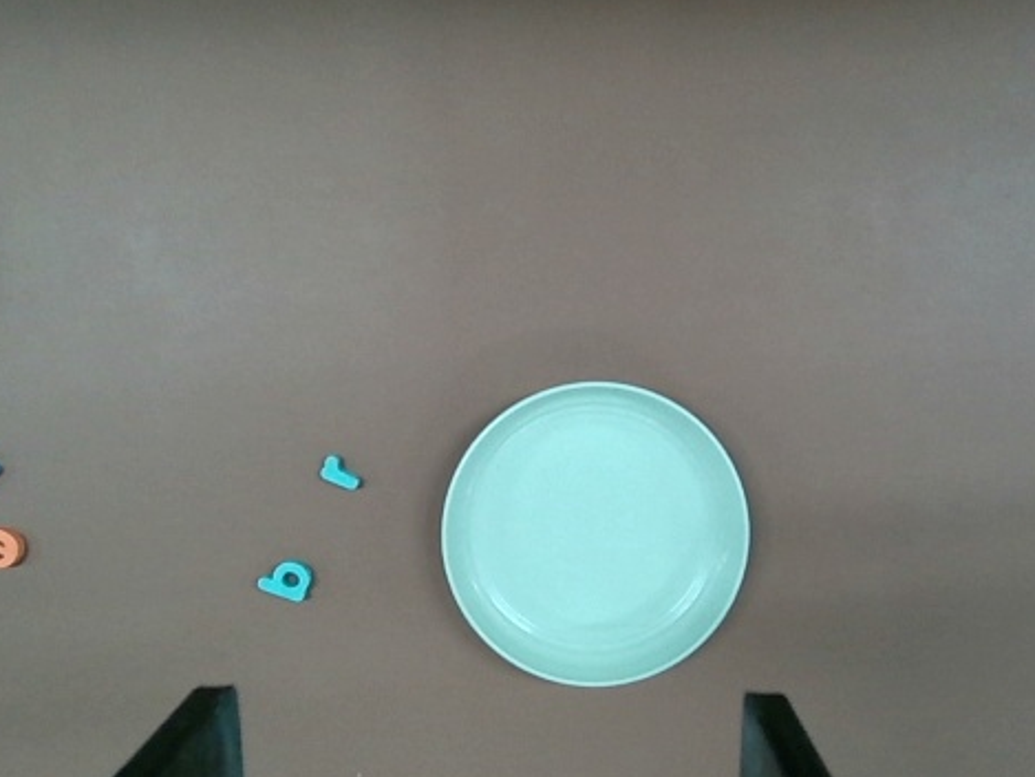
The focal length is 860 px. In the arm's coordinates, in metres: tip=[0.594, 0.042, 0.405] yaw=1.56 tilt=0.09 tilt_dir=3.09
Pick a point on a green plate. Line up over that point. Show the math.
Green plate: pixel (596, 519)
Spot straight below the gripper: (531, 475)
Offset right in the image ≈ 0.043 m
Offset up in the image ≈ -0.031 m
Image right, in the arm's axes = (cos(yaw), sin(yaw)) = (cos(1.56), sin(1.56)) = (0.011, 1.000)
Image up, in the arm's axes = (-sin(yaw), cos(yaw)) = (-1.000, 0.011)
Move = offset right × image right + offset up × image up = 0.043 × (0.011, 1.000) + (-0.031) × (-1.000, 0.011) = (0.031, 0.043) m
New position = tip + move = (0.594, 0.042) + (0.031, 0.043) = (0.625, 0.085) m
Distance to move = √(0.031² + 0.043²) = 0.053 m
Lined up before the move (within 0.02 m)? 0.053 ≥ 0.02, so no
